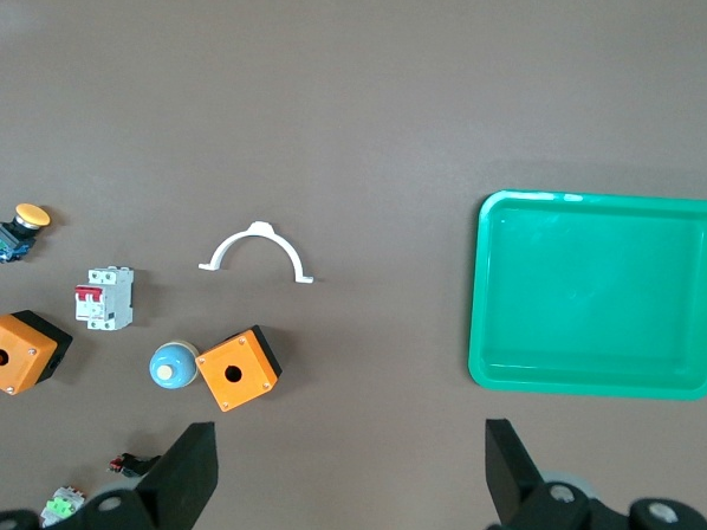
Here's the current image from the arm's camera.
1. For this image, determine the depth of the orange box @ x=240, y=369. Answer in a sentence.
The depth is 56.7 cm.
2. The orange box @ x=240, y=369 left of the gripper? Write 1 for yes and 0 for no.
1
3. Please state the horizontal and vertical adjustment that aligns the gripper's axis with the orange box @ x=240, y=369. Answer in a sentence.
Move 16.0 cm left and 12.0 cm down.
